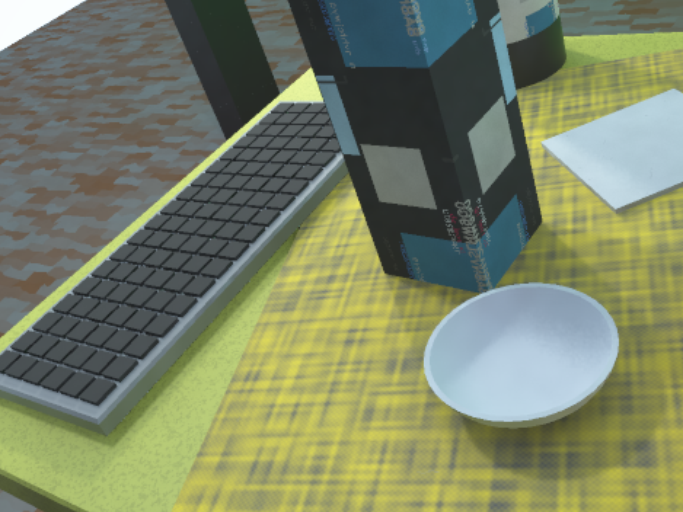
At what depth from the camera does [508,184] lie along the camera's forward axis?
46.1cm

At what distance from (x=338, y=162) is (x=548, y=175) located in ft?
0.53

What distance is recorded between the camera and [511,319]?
0.43 metres

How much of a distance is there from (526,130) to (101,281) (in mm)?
326

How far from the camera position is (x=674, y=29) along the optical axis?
2477 mm

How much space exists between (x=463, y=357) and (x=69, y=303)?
29.2 cm

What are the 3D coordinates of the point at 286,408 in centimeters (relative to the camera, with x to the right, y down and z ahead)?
(-3.0, 8.2, 44.2)

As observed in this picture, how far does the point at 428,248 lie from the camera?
467 millimetres

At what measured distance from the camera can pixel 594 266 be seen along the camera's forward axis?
1.493 feet

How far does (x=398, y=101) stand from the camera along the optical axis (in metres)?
0.41

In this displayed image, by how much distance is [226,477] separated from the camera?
0.41m

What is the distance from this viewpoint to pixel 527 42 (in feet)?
2.07

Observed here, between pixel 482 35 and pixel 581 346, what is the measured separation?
0.17 meters

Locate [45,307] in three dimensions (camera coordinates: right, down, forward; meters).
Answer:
(-0.218, 0.038, 0.606)

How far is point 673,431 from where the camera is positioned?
13.96 inches

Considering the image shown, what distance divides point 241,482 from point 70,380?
0.477 feet

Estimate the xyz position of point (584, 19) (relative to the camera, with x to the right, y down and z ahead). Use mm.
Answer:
(826, -803, 2734)
